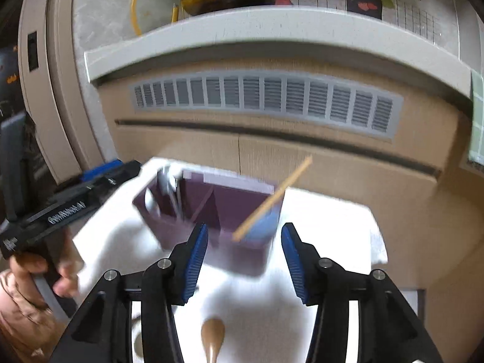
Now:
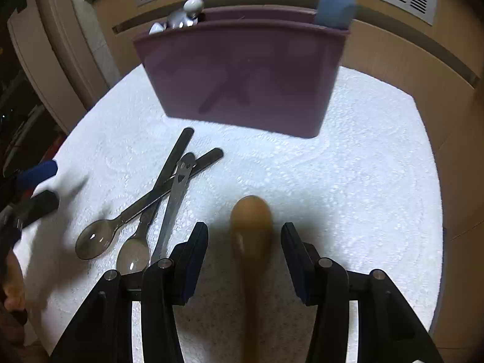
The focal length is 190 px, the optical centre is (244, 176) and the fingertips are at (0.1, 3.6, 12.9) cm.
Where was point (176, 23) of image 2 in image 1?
[164, 183]
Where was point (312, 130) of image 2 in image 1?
[259, 269]
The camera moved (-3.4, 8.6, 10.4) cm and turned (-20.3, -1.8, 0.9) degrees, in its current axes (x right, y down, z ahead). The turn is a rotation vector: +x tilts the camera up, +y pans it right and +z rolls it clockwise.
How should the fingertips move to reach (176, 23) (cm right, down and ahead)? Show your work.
In image 1: (164, 183)
Lens distortion: too large to triangulate
Depth by eye: about 14.9 cm
Right of the camera: about -7.5 cm
Down from the camera: about -17.1 cm
Offset = (right, down, depth) - fingertips = (-7.5, -17.1, 14.9) - (0.1, 3.6, 12.9) = (-7.6, -20.7, 2.0) cm
Between the fingers? no
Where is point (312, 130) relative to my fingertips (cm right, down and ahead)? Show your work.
In image 1: (259, 269)
Lens distortion: too large to triangulate
Depth by eye: about 16.1 cm
Right of the camera: about 6.1 cm
Down from the camera: about -4.2 cm
Offset = (right, down, depth) - fingertips = (6.1, -4.2, 16.1) - (0.1, 3.6, 12.9) = (6.0, -7.8, 3.2) cm
Between the fingers? no
